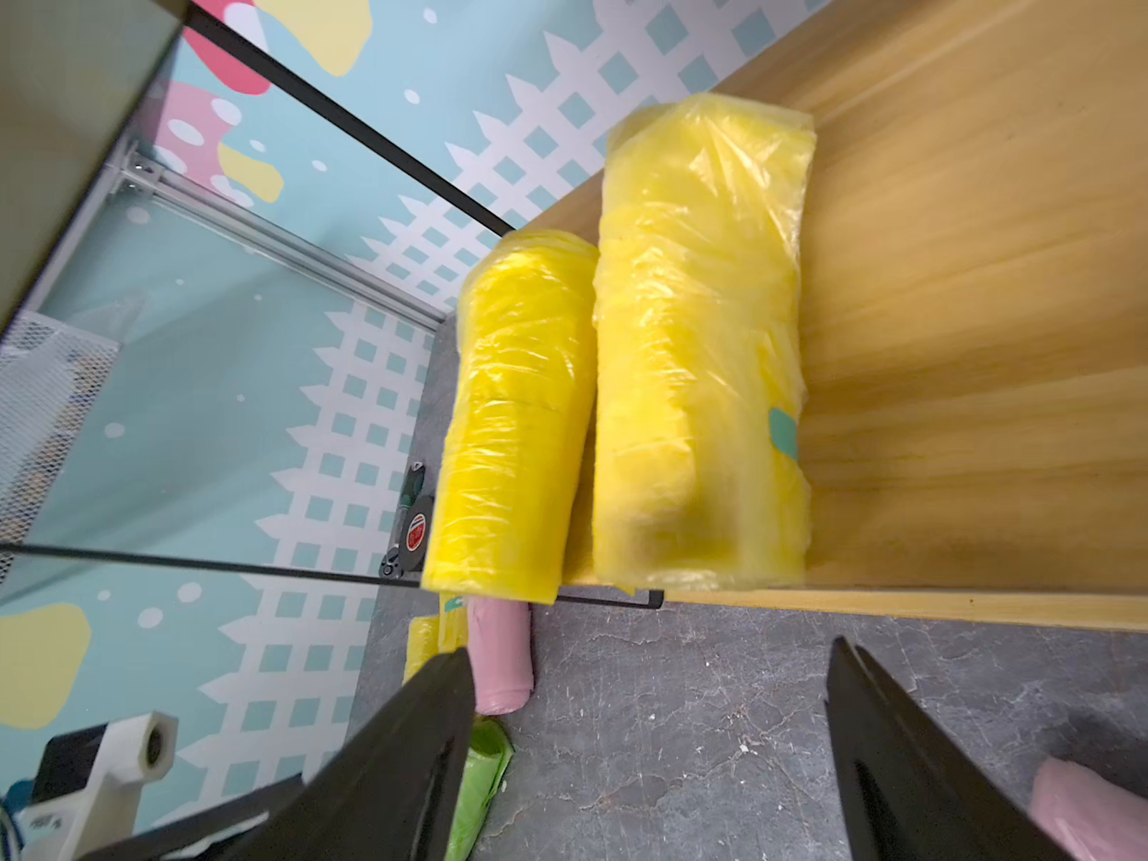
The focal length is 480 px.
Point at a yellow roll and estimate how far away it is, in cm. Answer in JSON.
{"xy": [526, 333], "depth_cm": 17.4}
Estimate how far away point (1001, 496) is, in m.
0.103
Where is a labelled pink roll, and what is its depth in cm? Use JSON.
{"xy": [497, 620], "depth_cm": 41.6}
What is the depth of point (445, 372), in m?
0.752
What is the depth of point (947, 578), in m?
0.105
